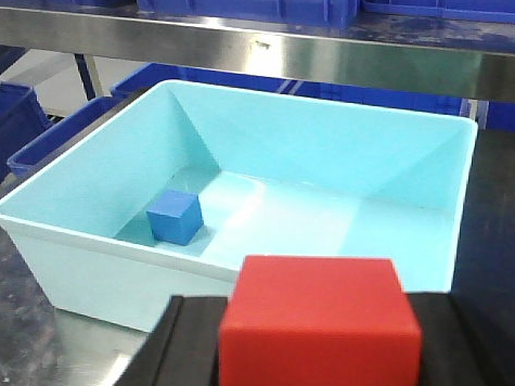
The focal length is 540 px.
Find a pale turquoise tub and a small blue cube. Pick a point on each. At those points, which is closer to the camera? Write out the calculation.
Pale turquoise tub: at (97, 272), depth: about 37.9 cm
Small blue cube: at (172, 216), depth: about 47.4 cm
Depths: 37.9 < 47.4
Answer: pale turquoise tub
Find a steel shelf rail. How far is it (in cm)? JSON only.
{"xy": [292, 43], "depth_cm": 66.6}
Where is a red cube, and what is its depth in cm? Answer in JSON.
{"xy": [319, 359], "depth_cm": 8.8}
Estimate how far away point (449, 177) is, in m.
0.514
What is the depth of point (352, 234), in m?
0.500
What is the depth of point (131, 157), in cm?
51.0
